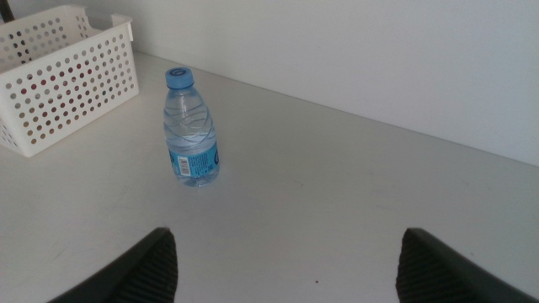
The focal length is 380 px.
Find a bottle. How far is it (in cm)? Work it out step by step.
Pixel: (189, 130)
Endpoints: (179, 67), (198, 186)
Span in pixels = √((198 − 179)² + (186 − 67)²) = 121 px
True span ≈ 16.7 cm
Depth = focal length × true span ÷ span in pixels = 380 × 16.7 ÷ 121 = 52.4 cm
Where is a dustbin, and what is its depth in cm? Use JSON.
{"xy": [62, 76], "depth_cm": 59.0}
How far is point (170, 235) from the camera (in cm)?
11.1
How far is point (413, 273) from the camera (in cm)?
10.7
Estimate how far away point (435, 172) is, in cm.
56.3
